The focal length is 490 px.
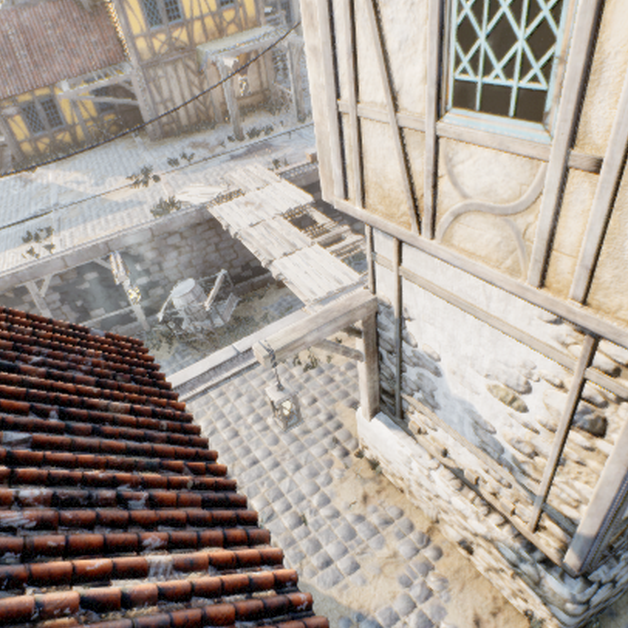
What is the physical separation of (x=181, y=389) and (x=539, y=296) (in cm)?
703

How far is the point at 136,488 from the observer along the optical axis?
328 centimetres

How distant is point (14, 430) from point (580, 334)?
4075 millimetres

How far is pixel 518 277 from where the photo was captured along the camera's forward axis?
3802mm

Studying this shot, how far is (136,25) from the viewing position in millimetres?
19964

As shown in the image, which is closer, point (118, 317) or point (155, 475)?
point (155, 475)

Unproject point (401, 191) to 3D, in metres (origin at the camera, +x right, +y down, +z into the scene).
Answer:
(0.71, -1.02, 4.47)

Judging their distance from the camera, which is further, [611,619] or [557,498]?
[611,619]

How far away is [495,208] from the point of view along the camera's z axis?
3735 mm

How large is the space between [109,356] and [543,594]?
5.05m

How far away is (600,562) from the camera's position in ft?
16.5

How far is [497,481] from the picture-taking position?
18.0 ft

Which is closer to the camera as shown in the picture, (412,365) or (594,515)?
(594,515)

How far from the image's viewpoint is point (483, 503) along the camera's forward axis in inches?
227

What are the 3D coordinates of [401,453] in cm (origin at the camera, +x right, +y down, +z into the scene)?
(111, 186, 654)

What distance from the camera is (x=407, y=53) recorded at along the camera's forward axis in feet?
12.5

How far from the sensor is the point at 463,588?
5.95m

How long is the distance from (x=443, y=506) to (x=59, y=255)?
43.4 ft

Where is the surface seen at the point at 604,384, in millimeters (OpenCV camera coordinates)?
(2036, 529, 3812)

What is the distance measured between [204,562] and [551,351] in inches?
119

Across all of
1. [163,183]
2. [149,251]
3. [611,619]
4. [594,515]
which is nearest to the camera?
[594,515]

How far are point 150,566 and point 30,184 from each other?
22379 millimetres

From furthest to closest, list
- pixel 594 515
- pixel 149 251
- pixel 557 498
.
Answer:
pixel 149 251 → pixel 557 498 → pixel 594 515
